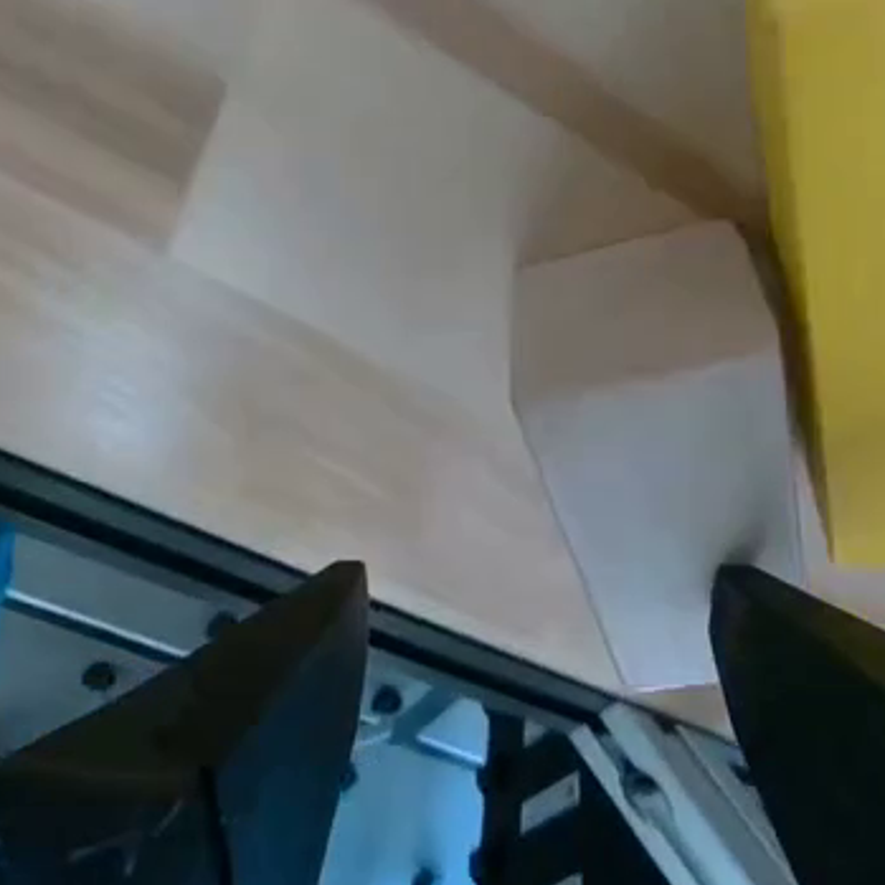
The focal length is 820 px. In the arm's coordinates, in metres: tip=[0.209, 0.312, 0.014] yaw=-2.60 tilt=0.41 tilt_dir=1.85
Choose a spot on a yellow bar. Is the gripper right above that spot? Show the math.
Yellow bar: pixel (858, 57)
Where the gripper would land: (561, 485)
Error right in the image ≈ 0.018 m
Error up in the image ≈ 0.069 m
Image right, in the arm's axes = (cos(yaw), sin(yaw)) = (cos(-2.60), sin(-2.60)) = (-0.857, -0.516)
Image up, in the arm's axes = (-sin(yaw), cos(yaw)) = (0.516, -0.857)
Move = error right × image right + error up × image up = 0.018 × (-0.857, -0.516) + 0.069 × (0.516, -0.857) = (0.020, -0.068) m
New position = tip + move = (0.209, 0.312) + (0.020, -0.068) = (0.229, 0.244) m
Distance to move = √(0.020² + (-0.068)²) = 0.071 m
Lined up (within 0.02 m)? 0.071 ≥ 0.02, so no
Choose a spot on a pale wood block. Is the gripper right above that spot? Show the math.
Pale wood block: pixel (650, 404)
Where the gripper would land: (561, 485)
Error right in the image ≈ 0.008 m
Error up in the image ≈ 0.035 m
Image right, in the arm's axes = (cos(yaw), sin(yaw)) = (cos(-2.60), sin(-2.60)) = (-0.857, -0.516)
Image up, in the arm's axes = (-sin(yaw), cos(yaw)) = (0.516, -0.857)
Move = error right × image right + error up × image up = 0.008 × (-0.857, -0.516) + 0.035 × (0.516, -0.857) = (0.011, -0.034) m
New position = tip + move = (0.209, 0.312) + (0.011, -0.034) = (0.220, 0.278) m
Distance to move = √(0.011² + (-0.034)²) = 0.036 m
Lined up (within 0.02 m)? 0.036 ≥ 0.02, so no
